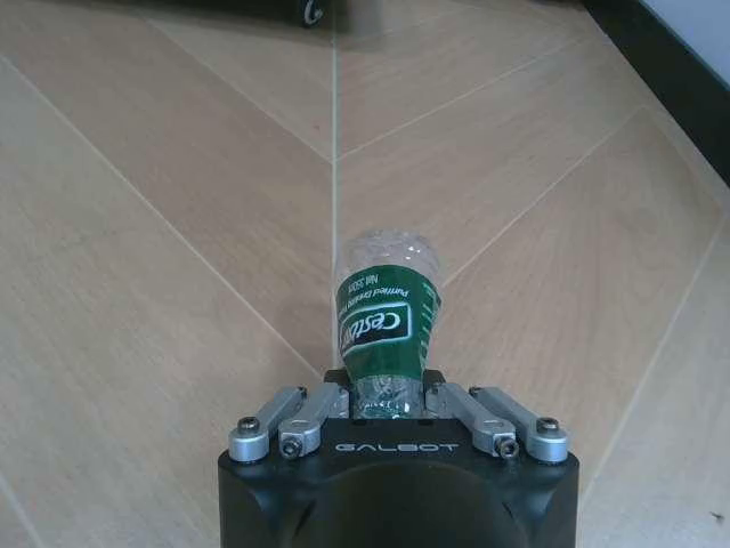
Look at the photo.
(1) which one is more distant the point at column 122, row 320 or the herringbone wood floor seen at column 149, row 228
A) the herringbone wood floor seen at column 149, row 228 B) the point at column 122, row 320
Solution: A
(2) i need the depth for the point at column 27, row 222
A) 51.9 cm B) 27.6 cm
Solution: B
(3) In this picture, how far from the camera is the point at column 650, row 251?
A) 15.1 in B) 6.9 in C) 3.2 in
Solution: A
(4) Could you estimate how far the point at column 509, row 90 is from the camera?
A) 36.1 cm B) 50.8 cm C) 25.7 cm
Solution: B
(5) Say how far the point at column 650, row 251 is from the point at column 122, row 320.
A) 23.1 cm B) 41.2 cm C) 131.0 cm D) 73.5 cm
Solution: B
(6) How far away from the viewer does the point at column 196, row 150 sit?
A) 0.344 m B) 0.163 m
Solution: A
